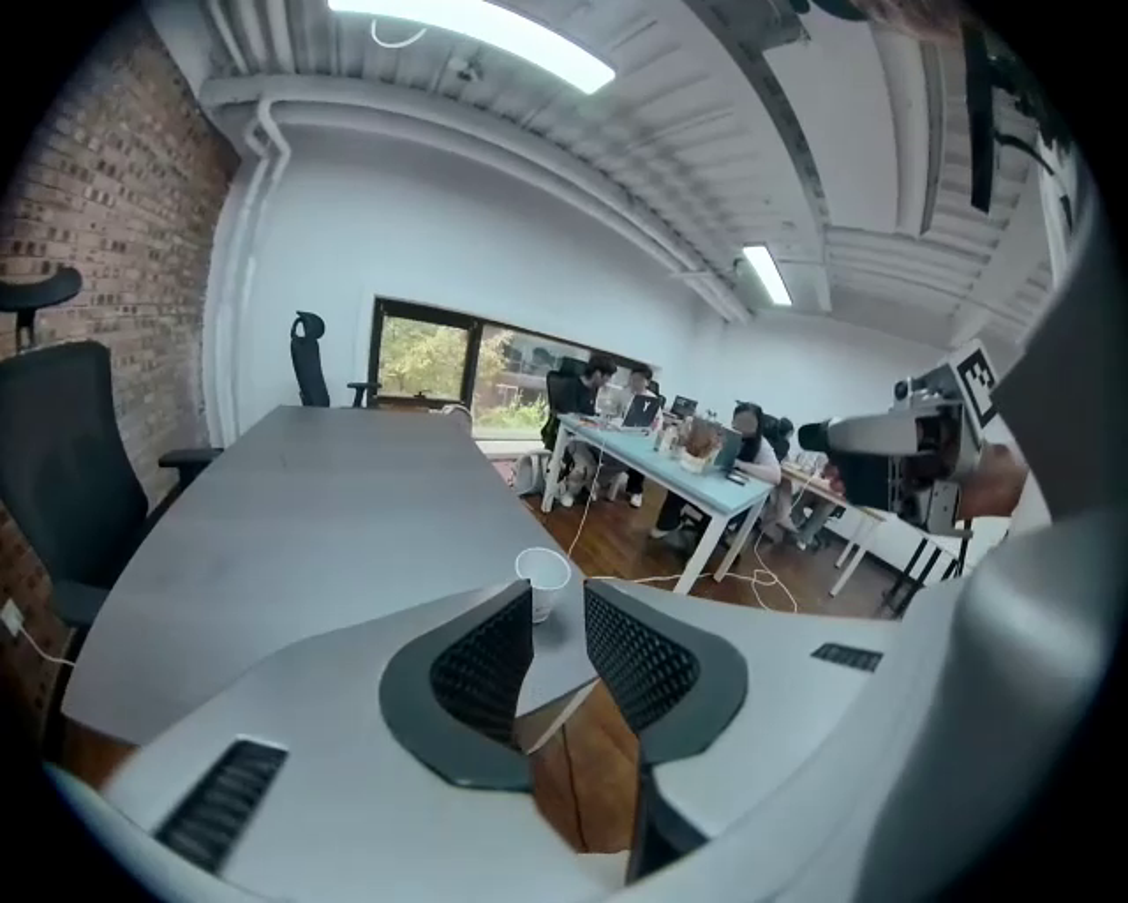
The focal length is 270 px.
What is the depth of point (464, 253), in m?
1.83
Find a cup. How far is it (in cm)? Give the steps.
Pixel: (543, 574)
Opposite edges: (535, 547), (556, 604)
Size in pixels = √((556 - 535)² + (604 - 547)²) = 61 px
Actual size ≈ 8.4 cm
Distance from the camera = focal length · actual size / size in pixels = 270 · 8.4 / 61 = 37.2 cm
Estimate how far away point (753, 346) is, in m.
3.40
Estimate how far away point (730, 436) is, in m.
1.23
